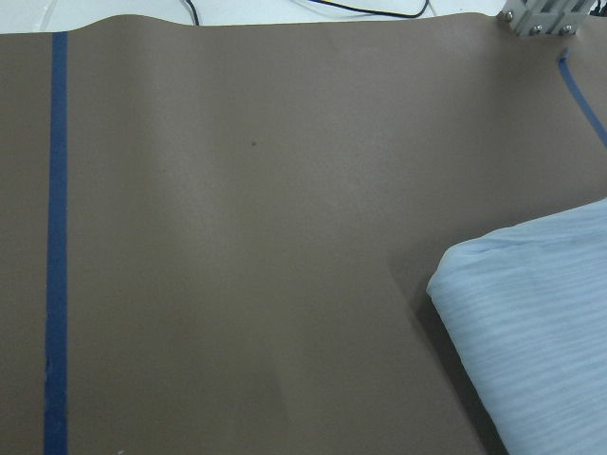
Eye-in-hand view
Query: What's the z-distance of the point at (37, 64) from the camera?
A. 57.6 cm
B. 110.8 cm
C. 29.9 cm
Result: C
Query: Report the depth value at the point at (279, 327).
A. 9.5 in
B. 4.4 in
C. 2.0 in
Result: A
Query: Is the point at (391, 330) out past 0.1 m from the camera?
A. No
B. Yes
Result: B
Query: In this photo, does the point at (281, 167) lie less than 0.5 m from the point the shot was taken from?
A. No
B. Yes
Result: B
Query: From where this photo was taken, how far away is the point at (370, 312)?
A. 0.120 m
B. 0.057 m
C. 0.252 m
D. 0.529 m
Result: C
